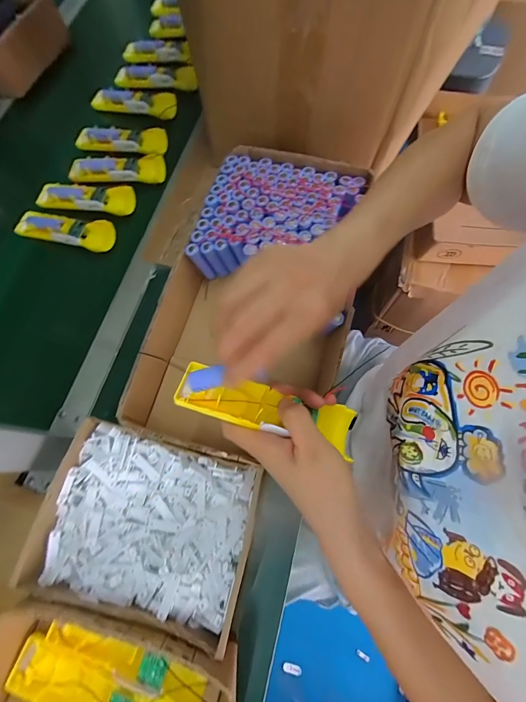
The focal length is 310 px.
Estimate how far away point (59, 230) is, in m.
0.489
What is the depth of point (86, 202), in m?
0.508
